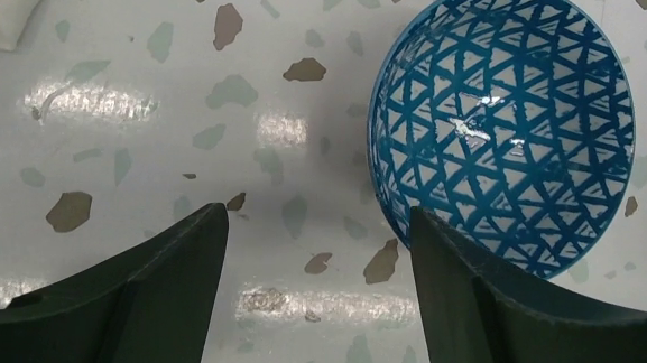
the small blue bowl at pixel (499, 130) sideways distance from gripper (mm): 86 to the right
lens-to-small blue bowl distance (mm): 214
